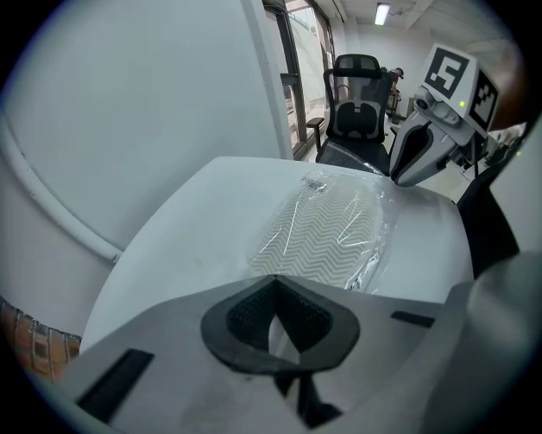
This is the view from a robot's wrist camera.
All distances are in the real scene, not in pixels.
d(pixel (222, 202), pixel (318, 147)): 98.3 centimeters
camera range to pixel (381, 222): 13.7 centimeters
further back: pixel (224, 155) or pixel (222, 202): Pixel (224, 155)
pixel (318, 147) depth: 91.8 centimeters
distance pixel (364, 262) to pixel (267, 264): 10.4 centimeters
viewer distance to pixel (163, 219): 24.7 centimeters
